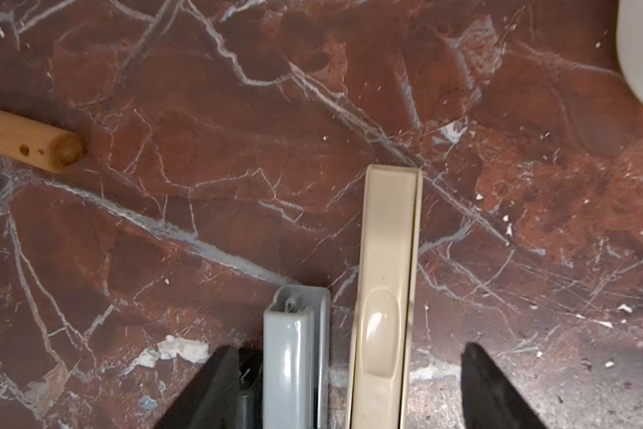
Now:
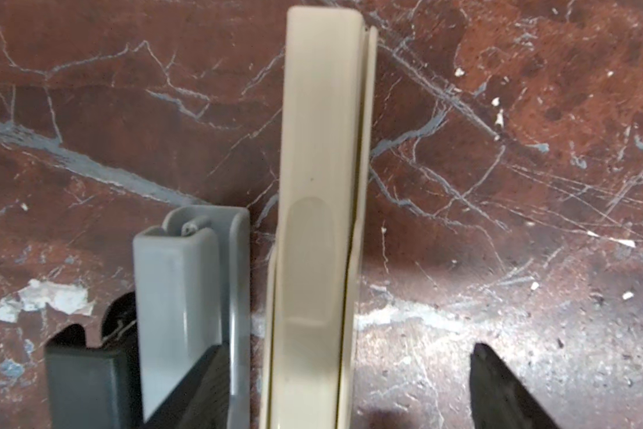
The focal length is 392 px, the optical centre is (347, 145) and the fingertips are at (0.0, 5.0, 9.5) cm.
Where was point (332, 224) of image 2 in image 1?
[396, 309]
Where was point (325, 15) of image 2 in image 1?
[393, 176]
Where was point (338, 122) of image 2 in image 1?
[400, 242]
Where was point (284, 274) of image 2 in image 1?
[363, 342]
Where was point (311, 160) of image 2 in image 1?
[383, 266]
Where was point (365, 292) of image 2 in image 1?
[413, 354]
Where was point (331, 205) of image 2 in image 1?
[396, 296]
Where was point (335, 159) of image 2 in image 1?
[399, 266]
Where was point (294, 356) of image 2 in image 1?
[369, 401]
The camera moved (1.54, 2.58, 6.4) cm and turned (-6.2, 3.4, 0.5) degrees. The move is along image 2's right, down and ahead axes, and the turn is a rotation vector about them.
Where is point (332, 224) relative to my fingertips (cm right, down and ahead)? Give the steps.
Match in image 1: (396, 309)
Lens distortion: small
Corrected for the turn = (396, 309) rotated by (6.2, -3.4, -0.5) degrees = (372, 260)
Disparity in x = 372 - 332 = 40 px
Pixels from centre = 372 - 347 = 25 px
Depth = (focal length * move right - pixels from centre * move ahead) / disparity = (392 * 1.54 - 25 * 6.4) / 40 = (603.68 - 160) / 40 = 443.68 / 40 = 11.1 cm
Right of the camera = (x - centre x) * depth / focal length = (332 - 347) * 11.1 / 392 = -0.4 cm
Down from the camera = (y - centre y) * depth / focal length = (224 - 145) * 11.1 / 392 = 2.2 cm
From the fingertips = (right, down, depth) - fingertips = (-0.4, 2.2, 11.1) - (0.0, 5.0, 9.5) = (-0.4, -2.8, 1.6) cm
Between the fingers? no
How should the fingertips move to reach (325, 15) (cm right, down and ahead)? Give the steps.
Match in image 1: (393, 176)
Lens distortion: small, but non-square pixels can throw off triangulation
Estimated depth ≈ 10.1 cm
Right of the camera ≈ -0.6 cm
Down from the camera ≈ -3.1 cm
From the fingertips = (right, down, depth) - fingertips = (-0.6, -3.1, 10.1) - (0.0, 5.0, 9.5) = (-0.6, -8.1, 0.6) cm
Between the fingers? no
